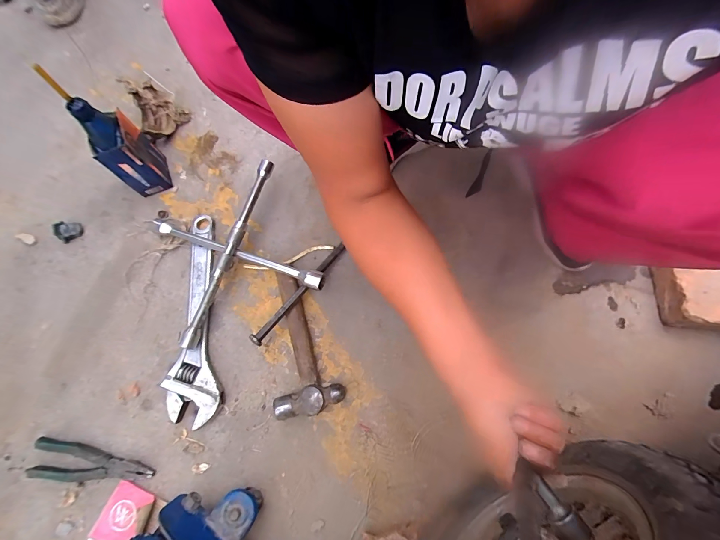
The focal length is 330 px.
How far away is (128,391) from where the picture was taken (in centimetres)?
54.1

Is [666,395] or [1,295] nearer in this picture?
[666,395]

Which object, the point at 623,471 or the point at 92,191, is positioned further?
the point at 92,191

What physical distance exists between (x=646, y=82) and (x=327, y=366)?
50.1cm

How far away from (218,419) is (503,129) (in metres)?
0.558

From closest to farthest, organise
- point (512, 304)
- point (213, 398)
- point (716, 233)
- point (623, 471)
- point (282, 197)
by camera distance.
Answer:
point (716, 233)
point (623, 471)
point (213, 398)
point (512, 304)
point (282, 197)

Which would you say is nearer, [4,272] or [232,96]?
[232,96]

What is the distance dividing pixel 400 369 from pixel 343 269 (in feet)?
0.652

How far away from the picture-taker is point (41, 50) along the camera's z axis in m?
0.775

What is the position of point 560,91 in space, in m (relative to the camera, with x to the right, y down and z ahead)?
(0.130, -0.115, 0.214)

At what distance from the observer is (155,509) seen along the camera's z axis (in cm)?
49.2

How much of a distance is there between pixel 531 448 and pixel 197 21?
462 millimetres

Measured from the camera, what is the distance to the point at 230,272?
595 millimetres

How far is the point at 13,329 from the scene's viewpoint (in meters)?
0.583

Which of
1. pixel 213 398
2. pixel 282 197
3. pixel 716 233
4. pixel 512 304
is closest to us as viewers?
pixel 716 233

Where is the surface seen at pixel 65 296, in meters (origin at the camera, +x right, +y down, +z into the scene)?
(-0.530, 0.047, 0.595)

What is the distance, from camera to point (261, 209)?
0.631 m

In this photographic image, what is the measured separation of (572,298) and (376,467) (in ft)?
1.415

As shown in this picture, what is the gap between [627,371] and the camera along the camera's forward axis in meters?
0.535

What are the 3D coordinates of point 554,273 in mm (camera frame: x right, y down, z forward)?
(343, 6, 583)

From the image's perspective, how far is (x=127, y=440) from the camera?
1.713ft

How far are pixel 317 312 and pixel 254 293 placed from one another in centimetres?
11.9

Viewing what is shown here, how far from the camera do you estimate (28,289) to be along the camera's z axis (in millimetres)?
598
